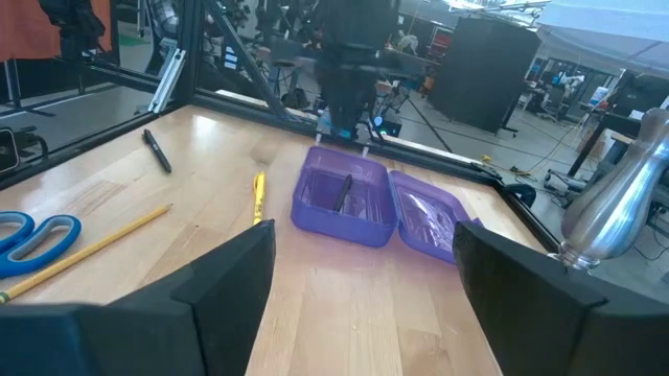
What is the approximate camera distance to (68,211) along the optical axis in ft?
1.125

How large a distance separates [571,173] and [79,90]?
4.952 meters

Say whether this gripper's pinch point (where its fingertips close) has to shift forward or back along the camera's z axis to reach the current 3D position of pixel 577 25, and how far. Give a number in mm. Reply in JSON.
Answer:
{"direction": "forward", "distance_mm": 132}

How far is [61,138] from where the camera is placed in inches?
18.18

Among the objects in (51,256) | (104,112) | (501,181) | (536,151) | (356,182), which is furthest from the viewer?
(536,151)

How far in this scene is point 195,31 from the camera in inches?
26.46

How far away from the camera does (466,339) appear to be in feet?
1.092

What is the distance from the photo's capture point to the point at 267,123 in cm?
74.4

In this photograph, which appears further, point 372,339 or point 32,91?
point 32,91

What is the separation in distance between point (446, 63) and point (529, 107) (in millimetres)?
1339

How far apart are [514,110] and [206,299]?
544.2 centimetres

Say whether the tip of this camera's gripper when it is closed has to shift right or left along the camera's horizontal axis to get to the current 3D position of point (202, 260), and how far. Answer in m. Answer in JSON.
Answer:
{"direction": "left", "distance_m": 0.041}

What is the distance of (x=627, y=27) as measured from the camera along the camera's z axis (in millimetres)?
217

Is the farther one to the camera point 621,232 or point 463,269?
point 621,232

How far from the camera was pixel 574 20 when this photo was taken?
0.242m

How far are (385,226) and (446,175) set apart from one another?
1.317ft

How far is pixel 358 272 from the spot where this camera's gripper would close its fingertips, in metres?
0.284

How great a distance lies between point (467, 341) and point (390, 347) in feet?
0.287

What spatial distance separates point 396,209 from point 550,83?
5.044 meters

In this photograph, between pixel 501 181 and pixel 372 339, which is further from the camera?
pixel 501 181

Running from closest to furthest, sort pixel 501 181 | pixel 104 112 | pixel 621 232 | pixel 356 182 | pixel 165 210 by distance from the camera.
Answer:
1. pixel 621 232
2. pixel 165 210
3. pixel 356 182
4. pixel 501 181
5. pixel 104 112

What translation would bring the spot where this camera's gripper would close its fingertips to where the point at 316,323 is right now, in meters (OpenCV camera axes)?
(-0.027, 0.103, 0.194)

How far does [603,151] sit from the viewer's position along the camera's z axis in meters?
3.613

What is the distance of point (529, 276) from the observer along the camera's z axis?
0.238ft

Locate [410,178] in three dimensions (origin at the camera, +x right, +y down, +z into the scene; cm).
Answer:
(13.5, -1.6, 61.1)

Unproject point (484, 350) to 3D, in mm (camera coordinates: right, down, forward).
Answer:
(145, 158, 327)

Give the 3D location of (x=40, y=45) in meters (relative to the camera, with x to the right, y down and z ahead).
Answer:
(-1.822, -0.875, 2.087)
